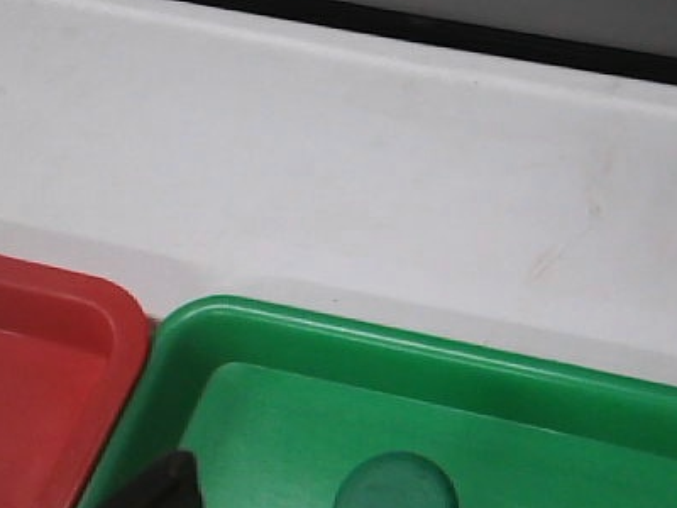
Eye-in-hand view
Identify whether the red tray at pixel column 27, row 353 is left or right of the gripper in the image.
left
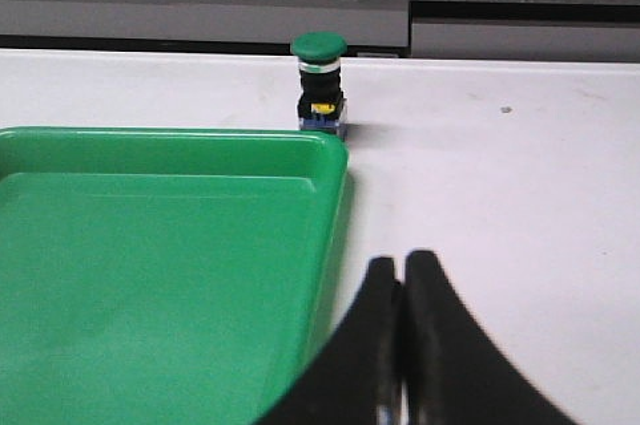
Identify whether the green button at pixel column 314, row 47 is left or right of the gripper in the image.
left
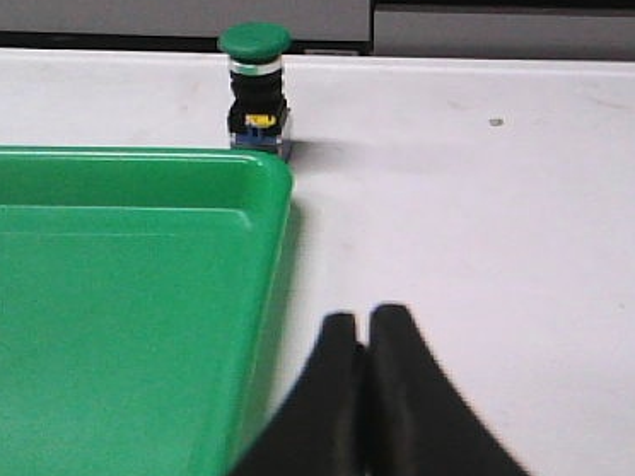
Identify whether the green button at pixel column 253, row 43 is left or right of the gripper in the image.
left
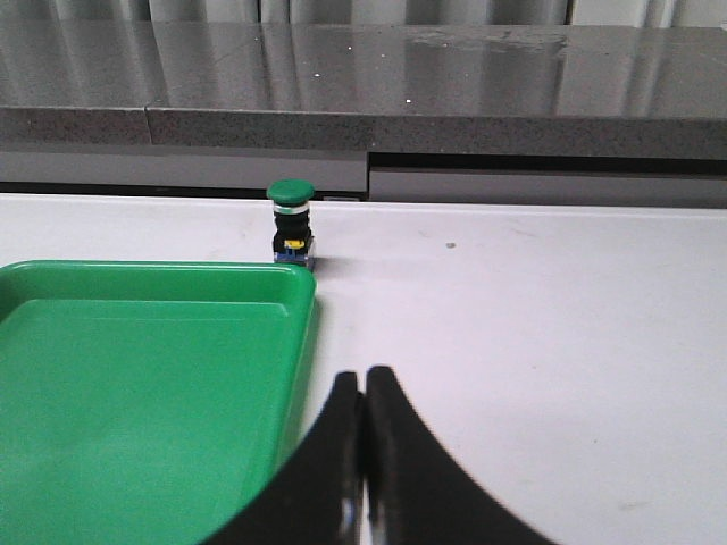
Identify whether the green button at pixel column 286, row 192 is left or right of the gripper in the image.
left
